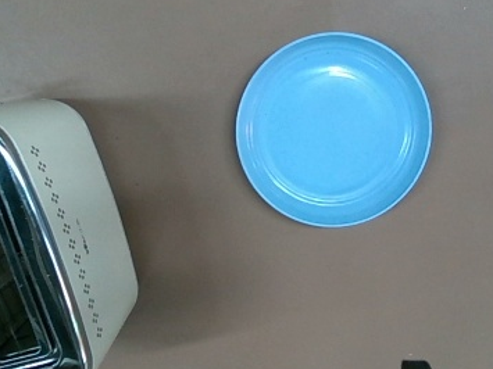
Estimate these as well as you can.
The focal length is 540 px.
Query: For a 300 mm opening, is the blue plate narrow enough?
Result: Yes.
Query: From where this photo was taken, how far away is the blue plate?
Result: 559 mm.
